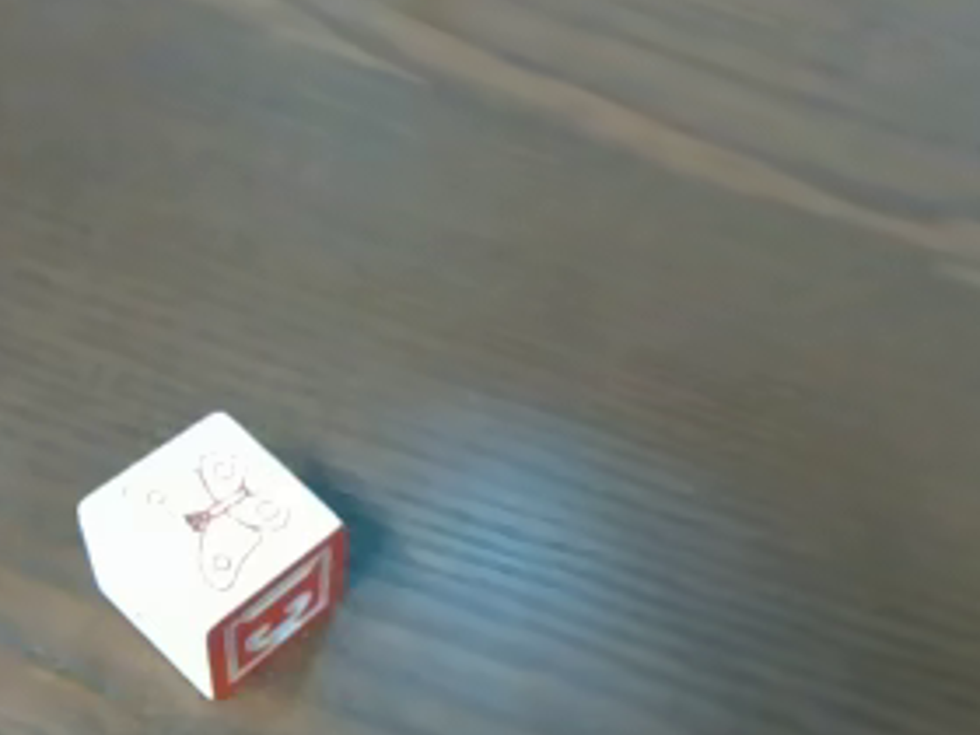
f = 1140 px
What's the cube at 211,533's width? 39 millimeters
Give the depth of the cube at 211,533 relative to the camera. 180 millimeters
